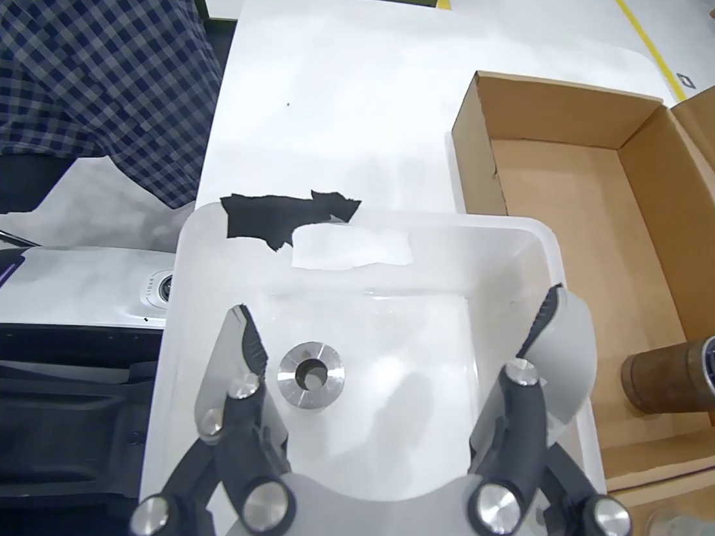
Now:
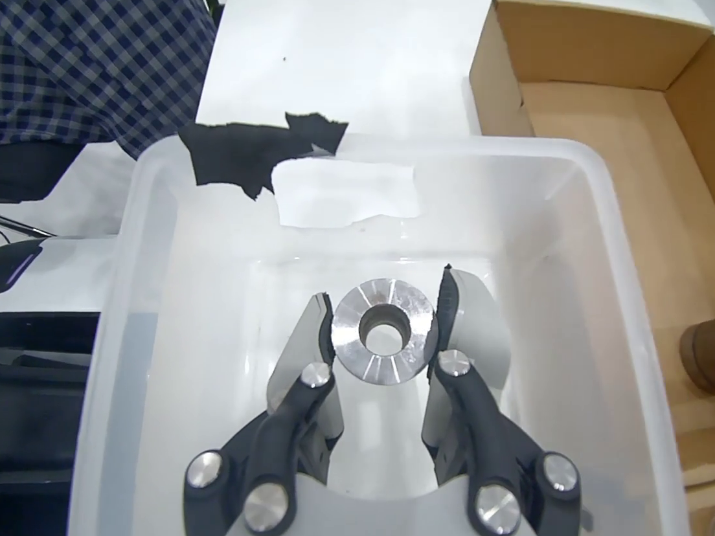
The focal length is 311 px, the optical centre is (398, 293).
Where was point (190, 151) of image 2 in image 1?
[228, 214]
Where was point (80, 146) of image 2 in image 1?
[72, 160]
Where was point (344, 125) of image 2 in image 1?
[358, 202]
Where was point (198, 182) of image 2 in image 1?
[229, 235]
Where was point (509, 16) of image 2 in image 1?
[488, 91]
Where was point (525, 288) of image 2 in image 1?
[495, 324]
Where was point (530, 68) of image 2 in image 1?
[504, 130]
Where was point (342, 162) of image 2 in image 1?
[352, 227]
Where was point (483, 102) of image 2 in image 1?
[464, 159]
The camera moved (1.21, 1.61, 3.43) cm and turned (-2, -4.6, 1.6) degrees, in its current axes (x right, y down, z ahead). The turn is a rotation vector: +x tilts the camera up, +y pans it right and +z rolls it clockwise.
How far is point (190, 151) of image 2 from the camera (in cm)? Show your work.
In image 1: (228, 214)
Lens distortion: small
Without the rotation = (228, 214) rotated by (2, 4.6, -1.6) degrees = (256, 210)
Disparity in x = 256 - 190 = 66 px
Pixels from centre = 256 - 398 = -142 px
Depth = (focal length * move right - pixels from centre * move ahead) / disparity = (311 * 1.21 - (-142) * 3.43) / 66 = (376.31 - (-487.06)) / 66 = 863.37 / 66 = 13.1 cm
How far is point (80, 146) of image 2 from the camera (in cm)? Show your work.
In image 1: (72, 160)
Lens distortion: too large to triangulate
Estimated depth ≈ 42.4 cm
